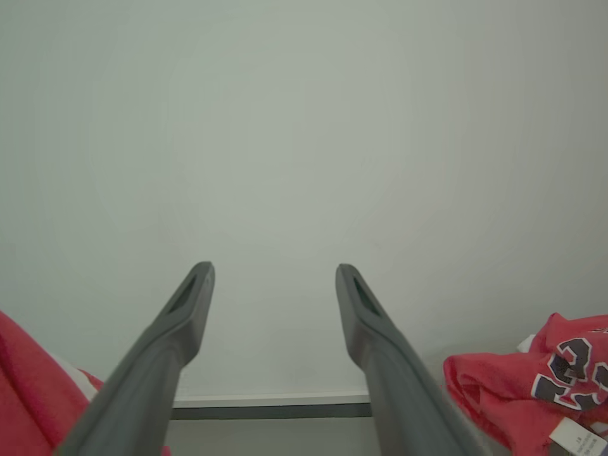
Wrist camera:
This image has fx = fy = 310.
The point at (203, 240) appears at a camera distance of 64.7cm.
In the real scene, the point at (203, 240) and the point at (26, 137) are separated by 44.2cm, point to point.
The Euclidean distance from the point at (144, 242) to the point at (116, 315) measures 20.9cm.
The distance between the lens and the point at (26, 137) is 61.7cm.
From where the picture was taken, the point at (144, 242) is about 65.2cm away.
